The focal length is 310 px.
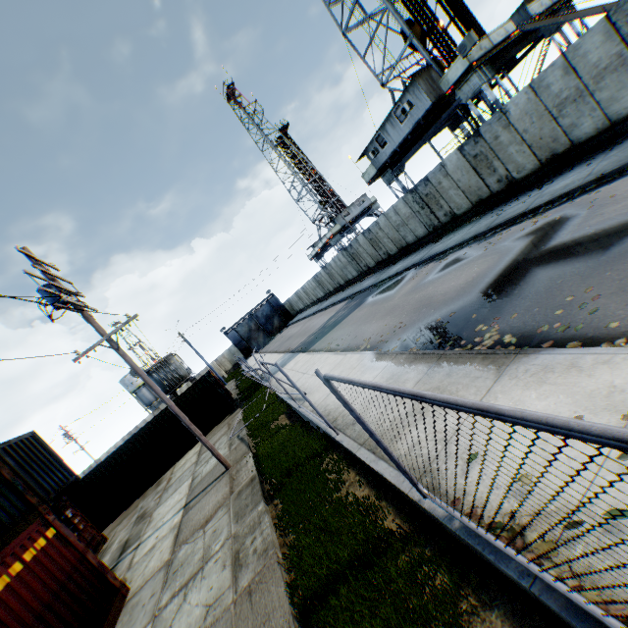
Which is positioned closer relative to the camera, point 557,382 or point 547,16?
point 557,382

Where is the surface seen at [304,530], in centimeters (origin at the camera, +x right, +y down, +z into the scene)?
(-16, 371, 538)

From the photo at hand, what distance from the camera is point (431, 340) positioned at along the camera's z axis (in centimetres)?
847

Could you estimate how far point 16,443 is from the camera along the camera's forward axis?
12.5 m

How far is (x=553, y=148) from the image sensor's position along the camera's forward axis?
1211cm

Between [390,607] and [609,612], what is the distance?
6.64 ft

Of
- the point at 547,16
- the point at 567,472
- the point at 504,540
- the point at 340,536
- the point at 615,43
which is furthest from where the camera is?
the point at 547,16

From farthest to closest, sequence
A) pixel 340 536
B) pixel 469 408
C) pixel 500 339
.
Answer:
pixel 500 339 > pixel 340 536 > pixel 469 408

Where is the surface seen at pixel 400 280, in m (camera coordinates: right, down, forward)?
(5.01, -1.95, 18.12)

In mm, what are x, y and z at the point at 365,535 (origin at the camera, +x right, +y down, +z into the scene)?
(715, 3072, 4359)

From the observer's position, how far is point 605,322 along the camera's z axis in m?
4.66

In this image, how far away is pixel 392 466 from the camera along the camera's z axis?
16.5ft

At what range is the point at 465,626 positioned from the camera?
2.83 metres

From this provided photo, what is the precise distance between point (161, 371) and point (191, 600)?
25094 millimetres

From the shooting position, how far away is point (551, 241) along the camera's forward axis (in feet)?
27.0

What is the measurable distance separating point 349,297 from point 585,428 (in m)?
26.8

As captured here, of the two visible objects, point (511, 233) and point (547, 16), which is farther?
point (547, 16)

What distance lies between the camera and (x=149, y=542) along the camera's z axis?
10.4 meters

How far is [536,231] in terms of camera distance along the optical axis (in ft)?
31.6

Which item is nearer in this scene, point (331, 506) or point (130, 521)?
point (331, 506)

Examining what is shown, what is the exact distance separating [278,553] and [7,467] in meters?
7.55

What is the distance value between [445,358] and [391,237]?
1785 cm

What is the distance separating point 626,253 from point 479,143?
10.8 meters
